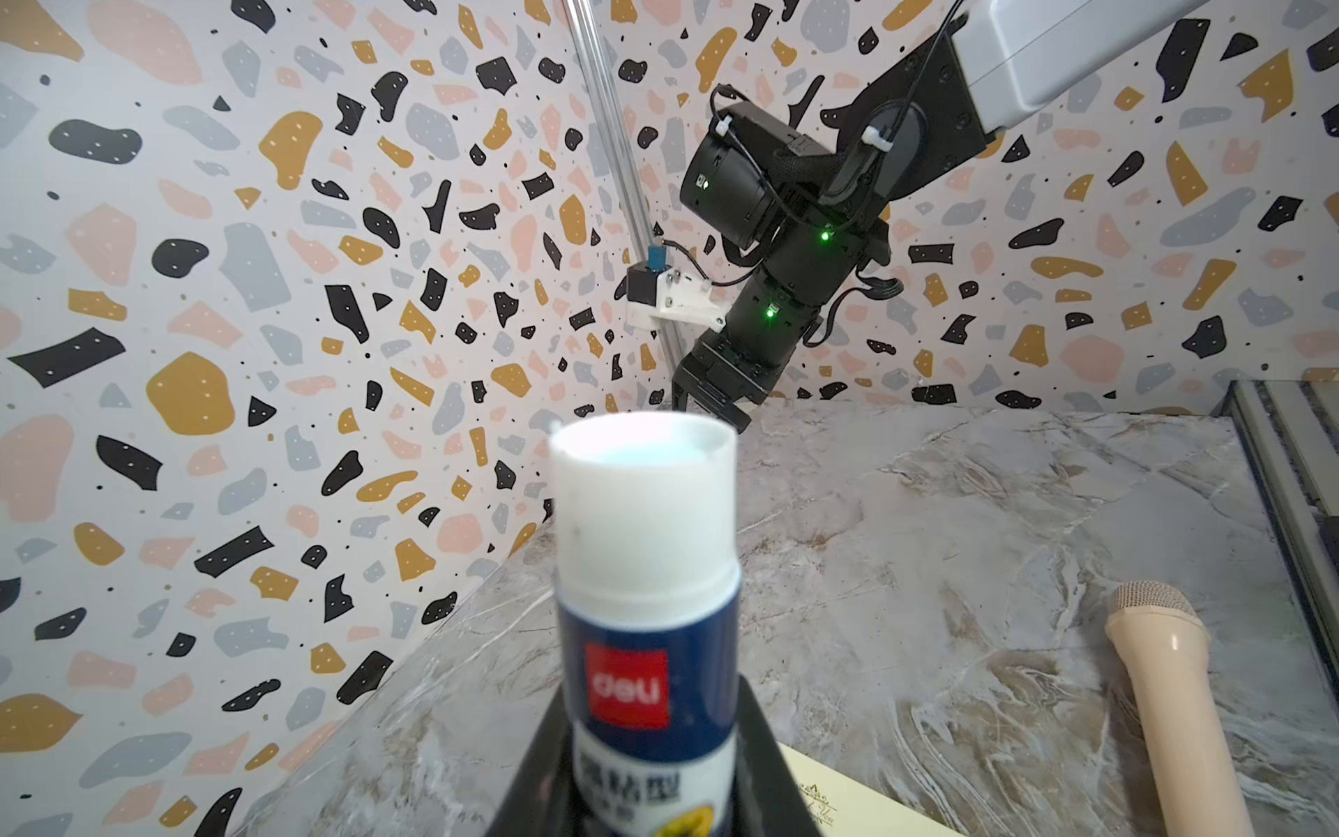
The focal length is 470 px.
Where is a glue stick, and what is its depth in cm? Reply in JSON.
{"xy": [667, 513], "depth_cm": 5.2}
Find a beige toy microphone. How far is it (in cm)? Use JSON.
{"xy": [1155, 629], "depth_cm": 30.7}
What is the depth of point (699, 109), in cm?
67.6
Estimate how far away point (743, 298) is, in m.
0.349
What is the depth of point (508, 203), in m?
0.626
